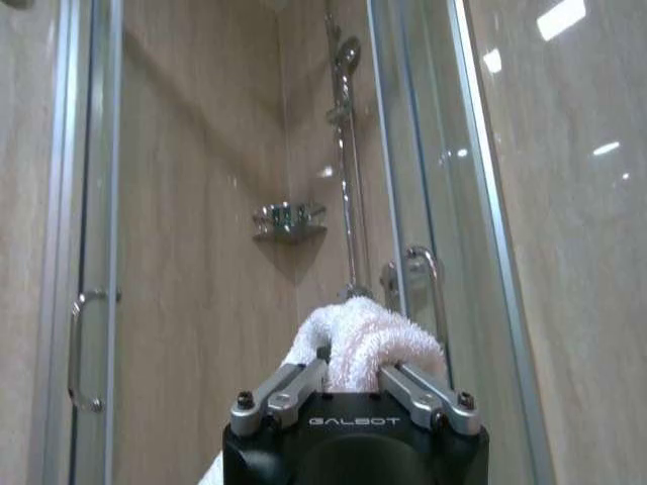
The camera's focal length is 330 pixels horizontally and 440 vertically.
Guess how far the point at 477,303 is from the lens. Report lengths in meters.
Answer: roughly 0.876 meters
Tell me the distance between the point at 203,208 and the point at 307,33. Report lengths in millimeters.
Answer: roughly 751 millimeters
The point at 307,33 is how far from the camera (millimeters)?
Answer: roughly 1453 millimeters
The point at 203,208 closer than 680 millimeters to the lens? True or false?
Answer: false
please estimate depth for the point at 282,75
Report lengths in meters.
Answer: roughly 1.572 meters
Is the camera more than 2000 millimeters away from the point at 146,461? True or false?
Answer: false
